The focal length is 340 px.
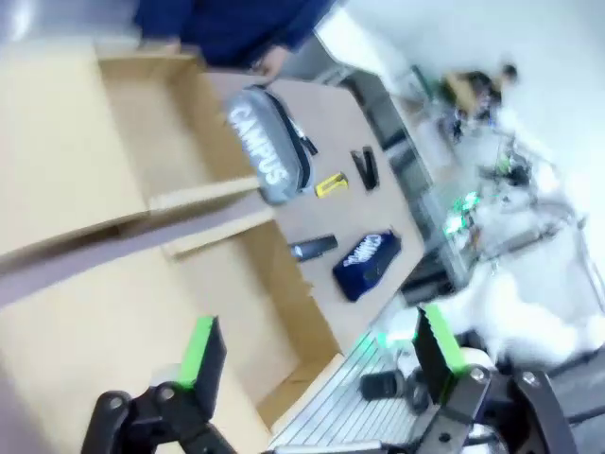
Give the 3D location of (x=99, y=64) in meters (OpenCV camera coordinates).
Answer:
(-0.265, -0.219, 0.356)

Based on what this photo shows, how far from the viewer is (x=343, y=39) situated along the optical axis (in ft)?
4.37

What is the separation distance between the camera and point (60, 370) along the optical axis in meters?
0.20

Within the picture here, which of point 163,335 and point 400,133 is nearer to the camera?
point 163,335

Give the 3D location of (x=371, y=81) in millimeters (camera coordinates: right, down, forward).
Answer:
(476, -1043, 2199)

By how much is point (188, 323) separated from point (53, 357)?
13.7 cm

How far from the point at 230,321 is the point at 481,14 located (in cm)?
356.1

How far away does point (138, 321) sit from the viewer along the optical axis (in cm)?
26.8

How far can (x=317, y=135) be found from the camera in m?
0.81

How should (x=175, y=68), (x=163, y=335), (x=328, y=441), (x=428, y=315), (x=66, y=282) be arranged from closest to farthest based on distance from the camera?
(x=428, y=315)
(x=66, y=282)
(x=163, y=335)
(x=175, y=68)
(x=328, y=441)

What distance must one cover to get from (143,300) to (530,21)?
3719 mm

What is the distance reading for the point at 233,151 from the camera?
0.48 metres

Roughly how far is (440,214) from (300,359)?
1.70 meters

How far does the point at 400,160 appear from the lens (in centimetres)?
213.5

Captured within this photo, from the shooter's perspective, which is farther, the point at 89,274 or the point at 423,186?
the point at 423,186

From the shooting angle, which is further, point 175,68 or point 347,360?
point 347,360

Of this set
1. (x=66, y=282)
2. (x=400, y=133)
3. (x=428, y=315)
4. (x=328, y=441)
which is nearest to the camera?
(x=428, y=315)

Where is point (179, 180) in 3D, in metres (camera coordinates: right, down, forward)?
(-0.177, -0.074, 0.467)

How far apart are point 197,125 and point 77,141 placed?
242 mm

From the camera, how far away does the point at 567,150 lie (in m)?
2.52

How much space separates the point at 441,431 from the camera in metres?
0.07

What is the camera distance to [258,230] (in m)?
0.50

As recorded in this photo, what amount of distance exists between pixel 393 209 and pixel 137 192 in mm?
813
